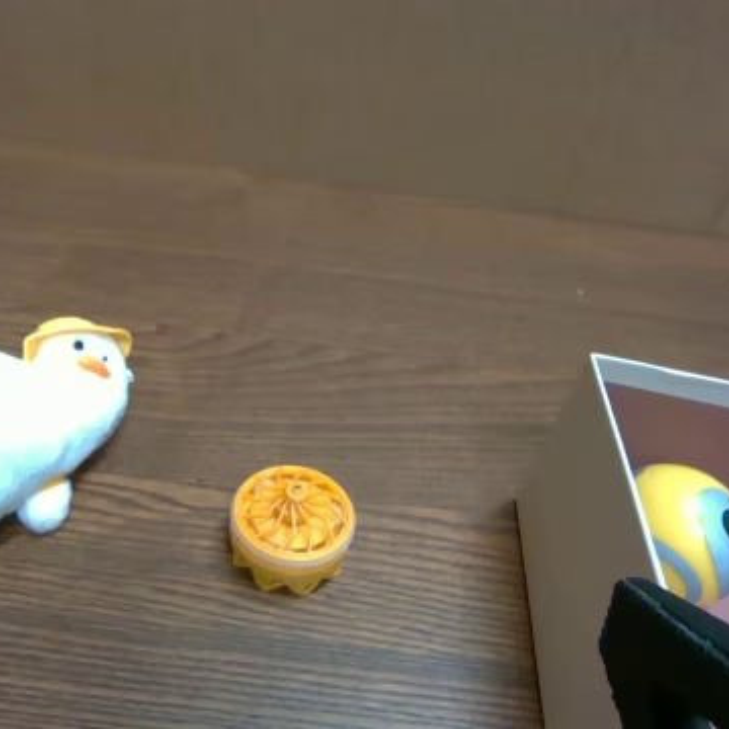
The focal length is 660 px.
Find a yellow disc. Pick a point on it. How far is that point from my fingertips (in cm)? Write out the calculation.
Where the fingertips would meet: pixel (281, 599), depth ≈ 9.5 cm
Yellow disc: pixel (292, 507), depth ≈ 27.5 cm
Ahead = object depth - fingertip depth = 27.5 - 9.5 = 18.0 cm
Right of the fingertips ≈ 0.3 cm
Down from the fingertips ≈ 2.5 cm
Total distance = √(ahead² + right² + down²) = √(18.0² + 0.3² + 2.5²) = 18.2 cm
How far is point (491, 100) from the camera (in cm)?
54.2
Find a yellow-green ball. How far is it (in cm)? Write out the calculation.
Location: (697, 517)
Edge pixels: (681, 466), (722, 595)
Size in the image = √((722 - 681)² + (595 - 466)²) = 135 px
True size ≈ 5.1 cm
Depth = focal length · true size / size in the image = 660 · 5.1 / 135 = 24.9 cm
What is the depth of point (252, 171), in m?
0.593
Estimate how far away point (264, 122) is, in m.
0.565
